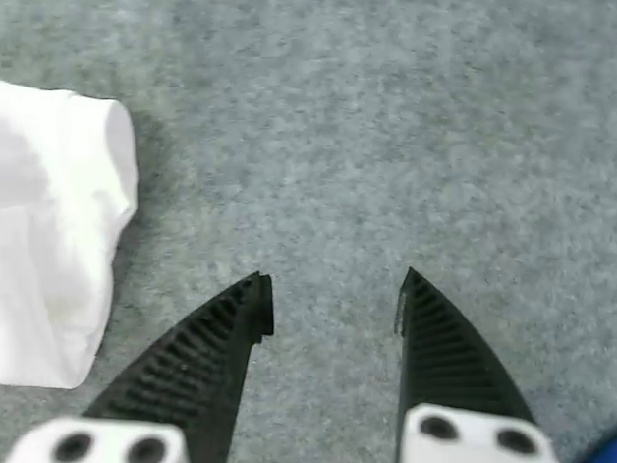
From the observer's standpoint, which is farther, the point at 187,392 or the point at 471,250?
the point at 471,250

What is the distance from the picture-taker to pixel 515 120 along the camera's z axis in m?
0.21

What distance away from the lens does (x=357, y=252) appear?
8.70 inches

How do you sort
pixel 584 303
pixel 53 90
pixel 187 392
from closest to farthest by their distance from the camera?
pixel 187 392, pixel 53 90, pixel 584 303

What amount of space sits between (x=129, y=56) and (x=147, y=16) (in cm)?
1.9

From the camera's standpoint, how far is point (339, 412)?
0.787 ft

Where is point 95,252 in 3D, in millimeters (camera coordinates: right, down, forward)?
(-101, 10, 211)

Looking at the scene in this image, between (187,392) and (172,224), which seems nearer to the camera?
(187,392)

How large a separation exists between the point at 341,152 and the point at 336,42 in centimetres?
4.9

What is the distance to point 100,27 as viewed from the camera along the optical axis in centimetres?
19.4

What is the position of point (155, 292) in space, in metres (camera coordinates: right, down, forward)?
(-0.075, 0.030, 0.219)

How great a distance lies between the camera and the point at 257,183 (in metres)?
0.21

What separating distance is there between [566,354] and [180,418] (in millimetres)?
229

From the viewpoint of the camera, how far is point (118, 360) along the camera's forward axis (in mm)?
225

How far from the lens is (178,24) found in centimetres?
19.5

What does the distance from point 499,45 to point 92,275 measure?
219mm

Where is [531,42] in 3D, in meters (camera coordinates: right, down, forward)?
(0.102, -0.087, 0.206)

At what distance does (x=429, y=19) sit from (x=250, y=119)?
0.305 ft

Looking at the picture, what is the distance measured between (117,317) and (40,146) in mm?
87

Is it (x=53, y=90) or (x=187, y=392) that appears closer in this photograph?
(x=187, y=392)

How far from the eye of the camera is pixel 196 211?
0.697 ft

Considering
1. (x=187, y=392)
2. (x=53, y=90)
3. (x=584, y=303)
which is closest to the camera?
(x=187, y=392)

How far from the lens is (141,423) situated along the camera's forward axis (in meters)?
0.08
